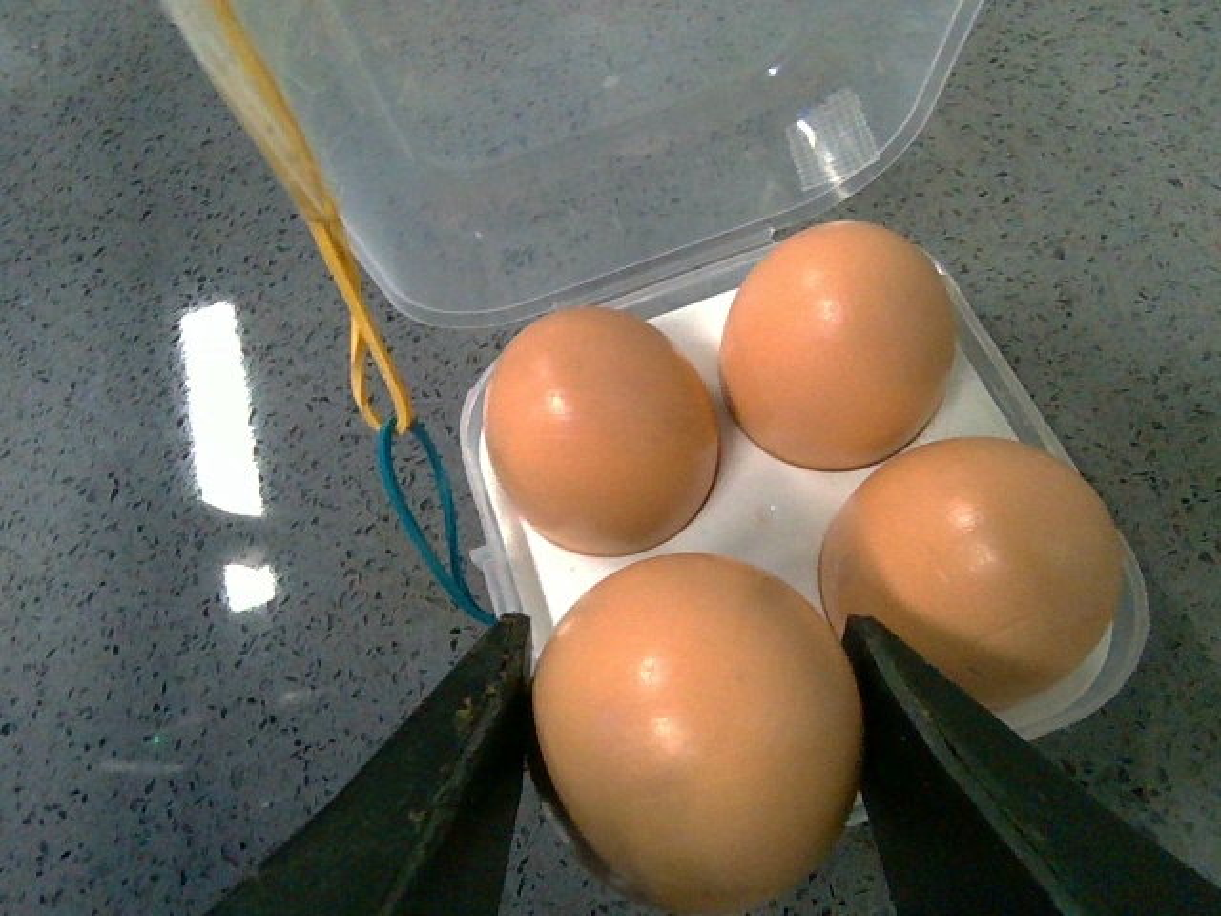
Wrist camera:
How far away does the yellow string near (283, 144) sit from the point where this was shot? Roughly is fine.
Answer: 3 inches
